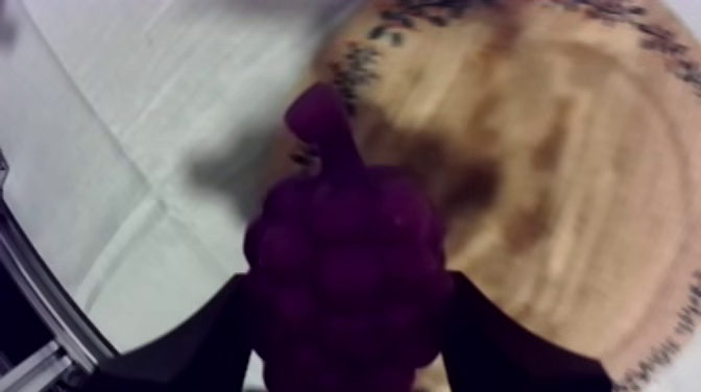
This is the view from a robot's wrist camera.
Tell me which of pixel 105,199 and pixel 537,111 is more distant from the lens. Tell me briefly.
Answer:
It's pixel 105,199.
Tell me which of pixel 47,261 and pixel 562,73 sits nearer to the lens. Tell me briefly.
Answer:
Pixel 562,73.
What's the camera's distance to pixel 50,188? Tell me briefly.
Answer:
That's 8.8 inches.
Please report the distance between the lens and pixel 541,204. Tell me briefly.
Answer:
Depth: 7.9 inches.
Need depth of pixel 51,108 from the camera. Tell me briefly.
Answer:
8.3 inches, roughly.
